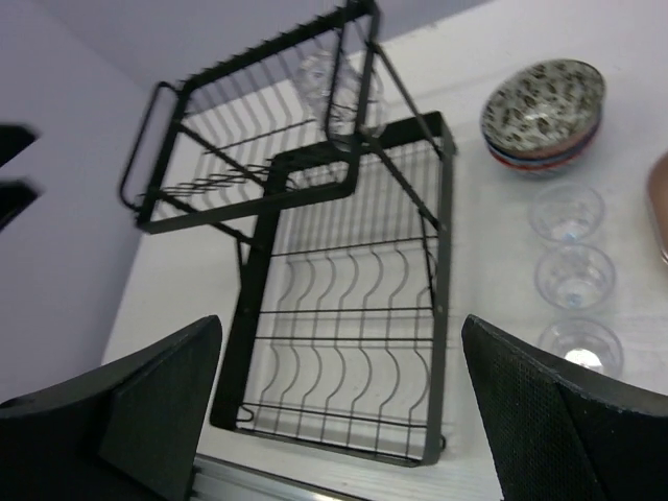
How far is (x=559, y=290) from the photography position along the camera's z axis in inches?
16.53

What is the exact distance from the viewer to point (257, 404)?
55.2 centimetres

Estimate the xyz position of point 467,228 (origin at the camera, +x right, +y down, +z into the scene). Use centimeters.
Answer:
(15.2, -3.5, 50.0)

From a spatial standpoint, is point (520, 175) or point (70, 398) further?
point (520, 175)

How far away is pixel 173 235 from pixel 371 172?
1.481 ft

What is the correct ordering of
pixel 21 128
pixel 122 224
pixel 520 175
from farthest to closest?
pixel 122 224, pixel 520 175, pixel 21 128

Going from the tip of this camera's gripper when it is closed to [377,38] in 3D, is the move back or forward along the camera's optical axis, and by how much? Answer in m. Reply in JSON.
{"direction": "forward", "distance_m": 0.196}

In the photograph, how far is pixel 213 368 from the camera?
0.14m

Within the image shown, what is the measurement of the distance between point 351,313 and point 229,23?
60.2 cm

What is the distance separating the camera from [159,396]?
0.10m

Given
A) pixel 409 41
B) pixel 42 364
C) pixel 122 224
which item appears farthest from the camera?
pixel 122 224

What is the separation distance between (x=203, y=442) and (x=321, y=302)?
27.3 cm

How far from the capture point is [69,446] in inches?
2.46

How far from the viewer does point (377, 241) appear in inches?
21.76

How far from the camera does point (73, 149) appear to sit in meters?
0.83

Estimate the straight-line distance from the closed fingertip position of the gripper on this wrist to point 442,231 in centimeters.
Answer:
33.0

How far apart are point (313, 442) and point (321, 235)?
0.28 metres

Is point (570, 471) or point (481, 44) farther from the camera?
point (481, 44)

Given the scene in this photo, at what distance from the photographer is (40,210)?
2.534 feet

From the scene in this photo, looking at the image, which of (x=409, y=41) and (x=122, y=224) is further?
(x=122, y=224)

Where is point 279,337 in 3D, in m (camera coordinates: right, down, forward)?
(-0.088, 0.113, 0.575)

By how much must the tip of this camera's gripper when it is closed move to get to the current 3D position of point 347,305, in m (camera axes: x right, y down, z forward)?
(0.007, 0.045, 0.391)

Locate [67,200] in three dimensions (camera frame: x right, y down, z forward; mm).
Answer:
(-552, -113, 814)

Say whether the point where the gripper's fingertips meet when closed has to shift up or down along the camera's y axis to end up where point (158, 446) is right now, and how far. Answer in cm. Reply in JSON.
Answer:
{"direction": "down", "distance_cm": 2.6}

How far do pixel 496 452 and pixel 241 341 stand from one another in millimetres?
490

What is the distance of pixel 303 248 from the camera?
24.31 inches

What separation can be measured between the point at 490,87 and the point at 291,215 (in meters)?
0.34
